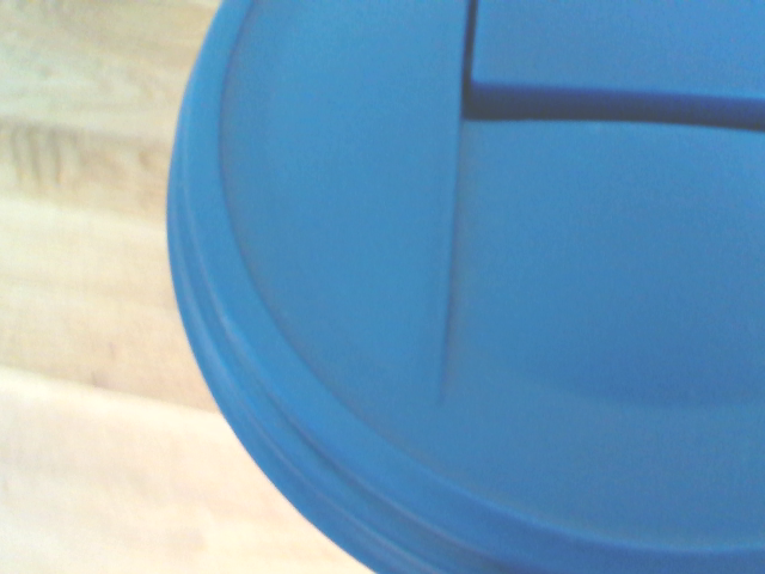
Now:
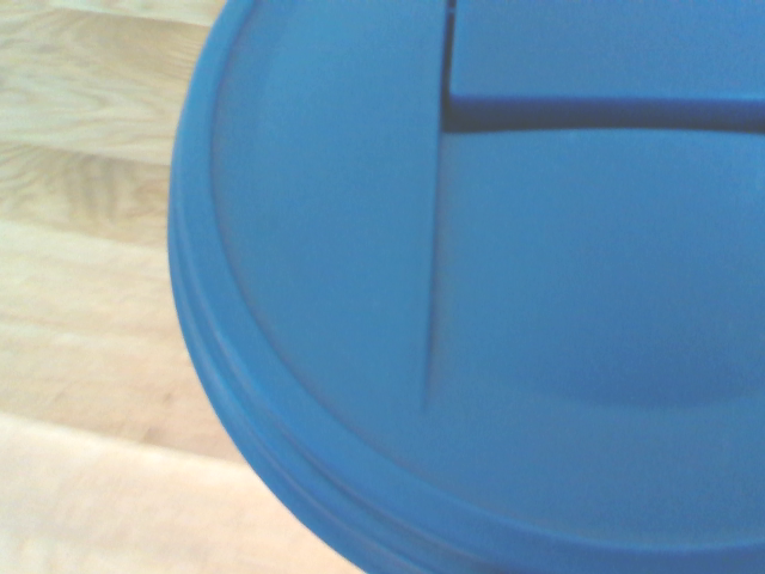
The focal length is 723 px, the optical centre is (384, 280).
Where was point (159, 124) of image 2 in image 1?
[101, 94]
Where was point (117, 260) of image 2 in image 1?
[63, 221]
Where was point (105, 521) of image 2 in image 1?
[55, 454]
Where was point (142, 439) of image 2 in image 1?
[86, 381]
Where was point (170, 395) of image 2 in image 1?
[112, 343]
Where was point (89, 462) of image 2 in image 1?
[39, 402]
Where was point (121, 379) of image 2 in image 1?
[67, 329]
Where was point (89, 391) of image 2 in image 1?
[38, 340]
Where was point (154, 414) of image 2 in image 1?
[98, 360]
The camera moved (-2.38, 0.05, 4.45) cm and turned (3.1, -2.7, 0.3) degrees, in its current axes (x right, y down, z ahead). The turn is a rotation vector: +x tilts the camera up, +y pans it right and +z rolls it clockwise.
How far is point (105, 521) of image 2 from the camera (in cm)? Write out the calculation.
In image 1: (55, 454)
Lens distortion: small
Corrected for the turn = (55, 454) rotated by (-3.1, 2.7, -0.3) degrees = (92, 494)
Disparity in y = 494 - 521 = -27 px
Pixels from centre = 494 - 280 = 214 px
Depth = (focal length * move down - pixels from centre * move ahead) / disparity = (723 * 0.05 - 214 * 4.45) / (-27) = (36.15 - 952.3) / (-27) = -916.15 / (-27) = 33.9 cm
